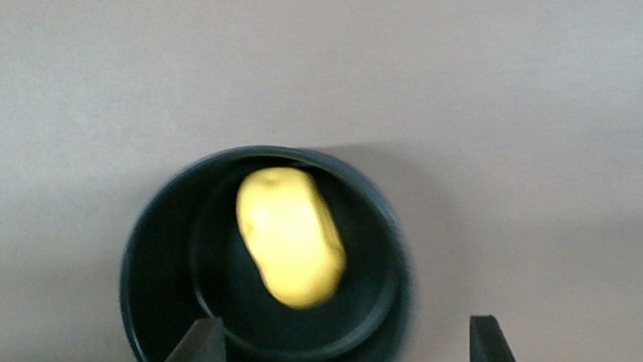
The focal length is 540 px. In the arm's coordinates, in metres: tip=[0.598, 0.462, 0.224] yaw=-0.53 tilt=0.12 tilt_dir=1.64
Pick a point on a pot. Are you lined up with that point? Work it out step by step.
Pot: pixel (158, 265)
Spot straight below the gripper: (382, 221)
Error right in the image ≈ -0.138 m
Error up in the image ≈ -0.022 m
Image right, in the arm's axes = (cos(yaw), sin(yaw)) = (cos(-0.53), sin(-0.53)) = (0.863, -0.506)
Image up, in the arm's axes = (-sin(yaw), cos(yaw)) = (0.506, 0.863)
Move = error right × image right + error up × image up = -0.138 × (0.863, -0.506) + (-0.022) × (0.506, 0.863) = (-0.130, 0.051) m
Goal = tip + move = (0.598, 0.462) + (-0.130, 0.051) = (0.468, 0.513) m
Distance to move = √((-0.130)² + 0.051²) = 0.140 m
Lined up (within 0.02 m)? 0.140 ≥ 0.02, so no
